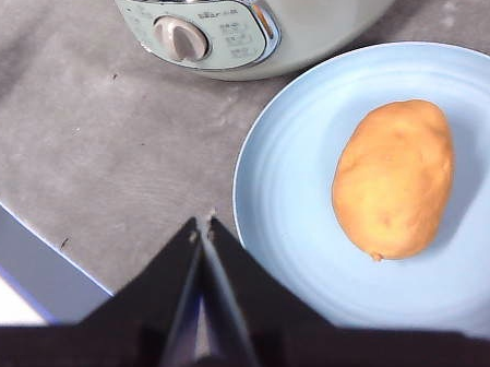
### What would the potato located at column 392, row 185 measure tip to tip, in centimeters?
Best guess, 9.2 centimeters.

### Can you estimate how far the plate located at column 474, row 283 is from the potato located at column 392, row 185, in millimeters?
Somewhere around 75 millimeters.

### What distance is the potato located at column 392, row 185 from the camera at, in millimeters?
About 260 millimeters.

